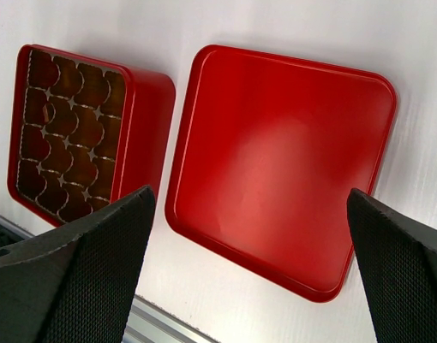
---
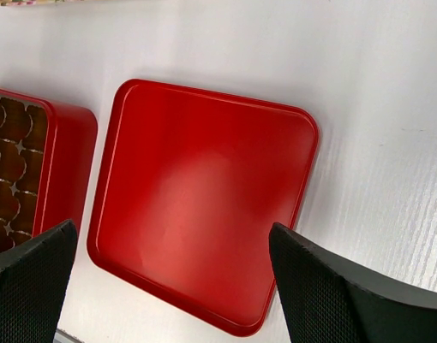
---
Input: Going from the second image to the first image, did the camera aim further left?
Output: yes
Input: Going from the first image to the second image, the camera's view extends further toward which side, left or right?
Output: right
